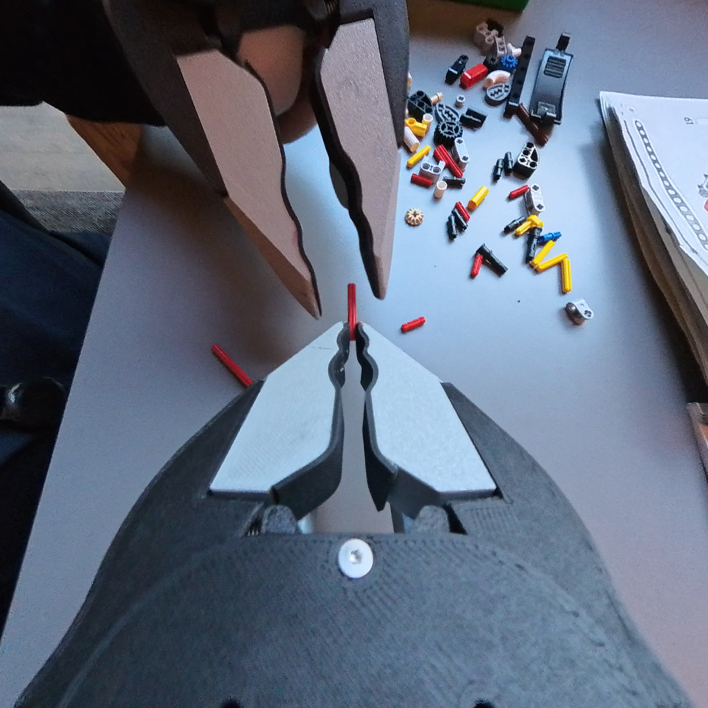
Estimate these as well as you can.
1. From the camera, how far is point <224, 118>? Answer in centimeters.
10.4
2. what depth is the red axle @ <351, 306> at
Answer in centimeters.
15.2
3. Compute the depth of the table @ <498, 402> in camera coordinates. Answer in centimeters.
17.7
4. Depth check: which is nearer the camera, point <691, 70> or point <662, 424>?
point <662, 424>
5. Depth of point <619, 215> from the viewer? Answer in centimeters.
21.5
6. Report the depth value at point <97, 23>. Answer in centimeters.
16.5
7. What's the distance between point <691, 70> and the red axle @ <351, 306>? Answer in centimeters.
38.5
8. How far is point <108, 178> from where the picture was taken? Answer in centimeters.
105.3
